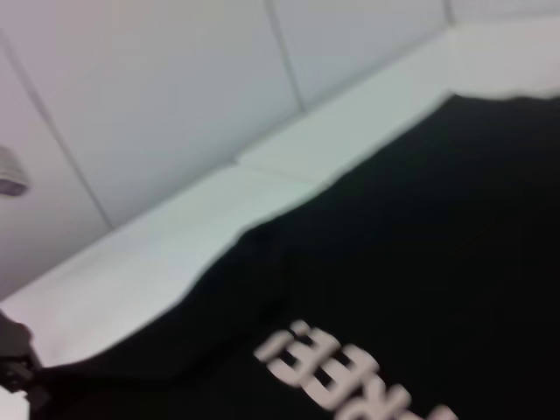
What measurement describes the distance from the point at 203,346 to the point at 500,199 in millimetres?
314

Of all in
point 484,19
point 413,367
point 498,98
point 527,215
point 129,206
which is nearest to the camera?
point 413,367

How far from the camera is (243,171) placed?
83.4 cm

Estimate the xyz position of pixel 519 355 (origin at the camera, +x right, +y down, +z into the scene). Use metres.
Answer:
(0.155, 0.096, 0.354)

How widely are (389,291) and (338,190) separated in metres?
0.222

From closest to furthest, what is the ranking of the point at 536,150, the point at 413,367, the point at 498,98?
the point at 413,367, the point at 536,150, the point at 498,98

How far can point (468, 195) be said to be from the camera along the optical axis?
54.5cm

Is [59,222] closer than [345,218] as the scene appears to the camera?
No

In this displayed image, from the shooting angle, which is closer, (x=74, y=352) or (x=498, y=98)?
(x=74, y=352)

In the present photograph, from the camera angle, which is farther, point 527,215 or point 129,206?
point 129,206

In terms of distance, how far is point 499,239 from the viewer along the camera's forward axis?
1.532ft

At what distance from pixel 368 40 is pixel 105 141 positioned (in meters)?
0.531

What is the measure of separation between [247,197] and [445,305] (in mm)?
380

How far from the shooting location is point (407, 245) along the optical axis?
50.5cm

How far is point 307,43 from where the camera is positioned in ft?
3.137

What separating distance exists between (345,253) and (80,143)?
1.568ft

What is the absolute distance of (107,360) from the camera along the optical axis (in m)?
0.507

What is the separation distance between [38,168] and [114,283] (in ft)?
0.810

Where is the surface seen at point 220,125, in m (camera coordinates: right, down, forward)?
(-0.110, -0.147, 0.909)

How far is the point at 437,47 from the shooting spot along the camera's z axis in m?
1.047

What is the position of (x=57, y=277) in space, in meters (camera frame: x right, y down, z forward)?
(-0.312, 0.091, 0.731)

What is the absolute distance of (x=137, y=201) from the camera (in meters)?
0.866

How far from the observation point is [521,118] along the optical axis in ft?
2.137
